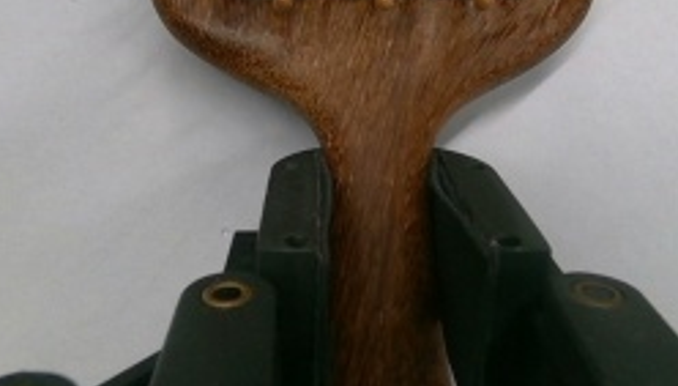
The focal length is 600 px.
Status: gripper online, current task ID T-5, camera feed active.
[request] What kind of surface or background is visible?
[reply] It is a plain, pale grey or white surface.
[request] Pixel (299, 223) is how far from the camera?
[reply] 76 mm
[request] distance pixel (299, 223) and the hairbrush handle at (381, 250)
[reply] 16 mm
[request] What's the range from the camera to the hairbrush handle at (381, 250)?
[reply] 86 mm
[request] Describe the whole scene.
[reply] A dark two-fingered gripper reaches in from the bottom of the view, with its fingers on either side of a brown wooden handle. The handle widens into a broader wooden head that is cut off at the top, where a few small rounded bumps show. The background is plain and pale.
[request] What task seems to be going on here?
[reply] The gripper seems to be grasping a wooden item by its handle.
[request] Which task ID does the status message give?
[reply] T-5
